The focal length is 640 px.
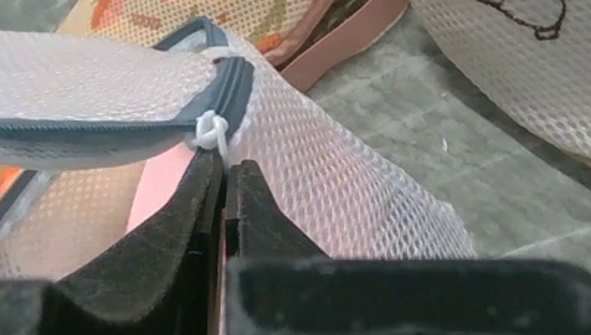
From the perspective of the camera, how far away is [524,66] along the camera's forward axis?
244 mm

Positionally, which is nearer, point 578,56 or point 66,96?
point 66,96

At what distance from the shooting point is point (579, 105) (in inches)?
9.40

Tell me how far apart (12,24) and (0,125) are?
0.403m

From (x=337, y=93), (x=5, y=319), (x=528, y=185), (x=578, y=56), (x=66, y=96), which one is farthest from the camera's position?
(x=337, y=93)

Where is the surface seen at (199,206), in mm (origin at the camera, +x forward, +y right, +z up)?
(108, -16, -6)

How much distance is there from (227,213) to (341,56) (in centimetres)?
23.2

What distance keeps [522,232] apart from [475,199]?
0.024 metres

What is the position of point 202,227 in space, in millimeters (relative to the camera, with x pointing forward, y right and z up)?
(100, -15, -9)

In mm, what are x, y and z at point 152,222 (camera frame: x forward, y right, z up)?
(101, -23, -9)

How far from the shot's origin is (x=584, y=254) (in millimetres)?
262

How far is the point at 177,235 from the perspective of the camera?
0.095 m

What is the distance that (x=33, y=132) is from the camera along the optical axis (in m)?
0.129

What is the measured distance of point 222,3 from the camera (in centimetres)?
32.3

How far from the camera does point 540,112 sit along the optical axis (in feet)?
0.841

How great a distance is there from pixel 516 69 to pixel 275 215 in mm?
175

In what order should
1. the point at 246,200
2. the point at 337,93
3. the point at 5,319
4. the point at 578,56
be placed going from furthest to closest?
the point at 337,93 > the point at 578,56 > the point at 246,200 > the point at 5,319

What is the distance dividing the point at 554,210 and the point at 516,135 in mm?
35

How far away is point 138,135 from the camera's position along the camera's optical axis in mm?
140

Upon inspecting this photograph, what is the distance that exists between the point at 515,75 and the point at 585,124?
0.031 m

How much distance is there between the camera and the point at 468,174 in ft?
0.950

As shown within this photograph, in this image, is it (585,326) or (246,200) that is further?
(246,200)

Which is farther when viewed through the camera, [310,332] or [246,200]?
[246,200]
